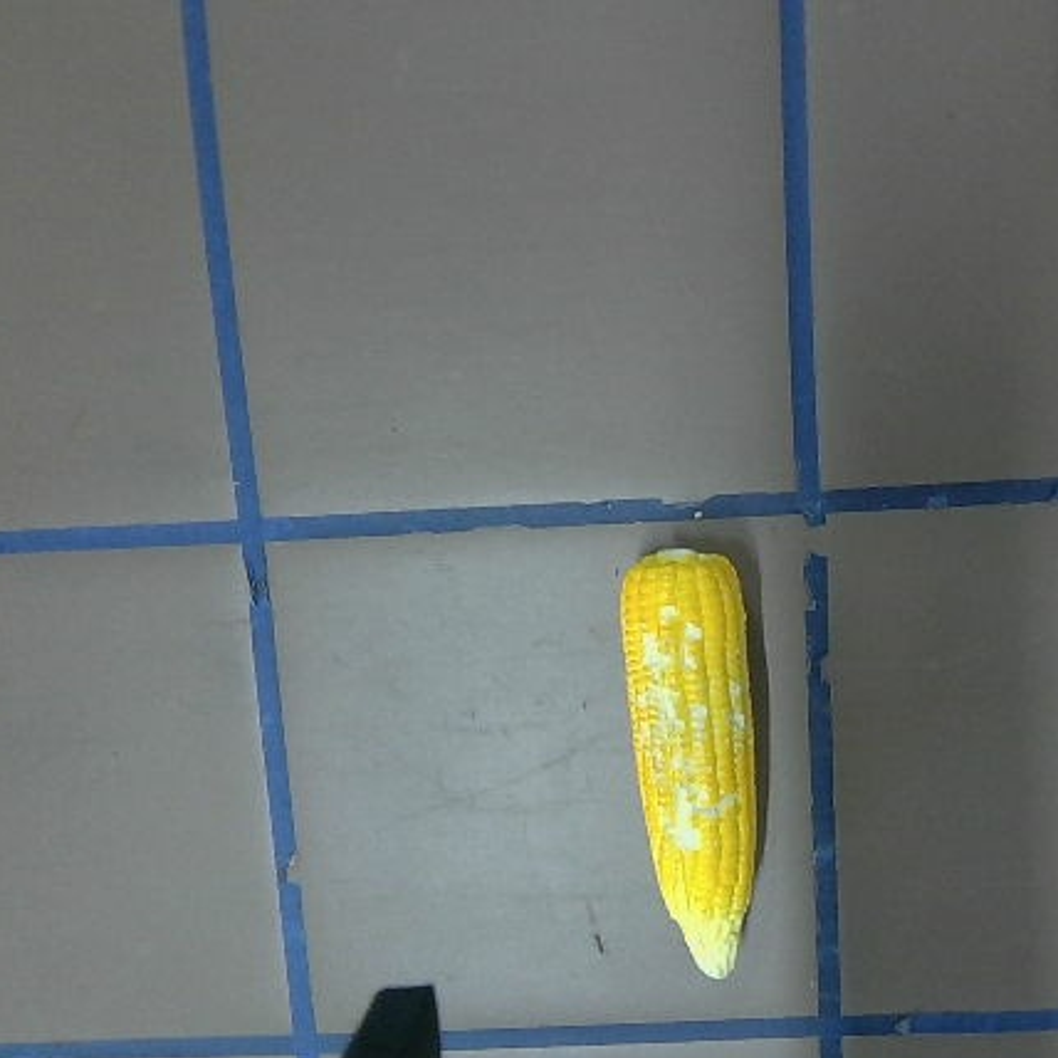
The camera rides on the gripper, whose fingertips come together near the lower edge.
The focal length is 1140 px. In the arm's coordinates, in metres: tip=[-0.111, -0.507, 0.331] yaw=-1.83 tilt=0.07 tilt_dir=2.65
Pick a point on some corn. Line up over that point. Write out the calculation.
Corn: at (681, 606)
Where the gripper would land: (734, 614)
Gap right in the picture: about -0.021 m
Gap up in the picture: about 0.005 m
Picture right, in the arm's axes = (cos(yaw), sin(yaw)) = (cos(-1.83), sin(-1.83)) = (-0.256, -0.967)
Picture up, in the arm's axes = (-sin(yaw), cos(yaw)) = (0.967, -0.256)
Move = gap right * picture right + gap up * picture up = -0.021 * (-0.256, -0.967) + 0.005 * (0.967, -0.256) = (0.010, 0.019) m
New position = tip + move = (-0.111, -0.507) + (0.010, 0.019) = (-0.101, -0.488) m
Length of the move = sqrt(0.010^2 + 0.019^2) = 0.021 m
Lined up before the move (within 0.02 m)? 0.021 >= 0.02, so no
